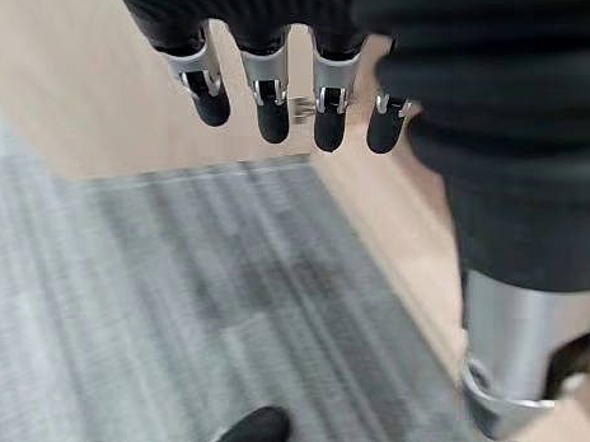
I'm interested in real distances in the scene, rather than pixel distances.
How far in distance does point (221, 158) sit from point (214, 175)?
0.143 feet

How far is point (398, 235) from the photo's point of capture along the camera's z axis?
0.596m

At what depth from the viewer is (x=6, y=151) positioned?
69.9cm

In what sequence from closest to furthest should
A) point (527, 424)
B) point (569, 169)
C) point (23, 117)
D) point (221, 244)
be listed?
point (569, 169), point (527, 424), point (23, 117), point (221, 244)

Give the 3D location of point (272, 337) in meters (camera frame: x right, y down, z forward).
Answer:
(-0.033, 0.174, 0.582)

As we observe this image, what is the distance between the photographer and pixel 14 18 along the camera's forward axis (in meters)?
0.382

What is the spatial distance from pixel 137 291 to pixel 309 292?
0.262 meters

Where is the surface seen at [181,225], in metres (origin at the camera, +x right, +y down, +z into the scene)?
(-0.186, 0.008, 0.651)

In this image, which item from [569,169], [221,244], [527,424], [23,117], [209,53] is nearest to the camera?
[569,169]

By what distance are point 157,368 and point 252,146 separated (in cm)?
36.7

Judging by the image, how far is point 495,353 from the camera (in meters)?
0.073

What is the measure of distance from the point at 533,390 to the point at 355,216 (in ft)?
1.961

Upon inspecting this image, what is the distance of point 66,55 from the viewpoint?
0.425 m

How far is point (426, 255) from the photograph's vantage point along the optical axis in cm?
57.8

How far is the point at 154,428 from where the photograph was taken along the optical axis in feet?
1.722

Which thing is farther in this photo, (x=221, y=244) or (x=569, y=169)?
(x=221, y=244)

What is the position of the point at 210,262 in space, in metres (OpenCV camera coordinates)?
(-0.134, 0.066, 0.627)

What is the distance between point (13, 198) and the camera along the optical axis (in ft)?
2.163

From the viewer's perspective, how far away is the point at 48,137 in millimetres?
538

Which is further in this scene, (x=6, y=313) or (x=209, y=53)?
(x=6, y=313)

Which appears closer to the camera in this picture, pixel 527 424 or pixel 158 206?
pixel 527 424

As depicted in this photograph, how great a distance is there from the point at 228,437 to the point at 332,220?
14.17 inches

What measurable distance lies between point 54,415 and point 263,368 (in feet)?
0.938
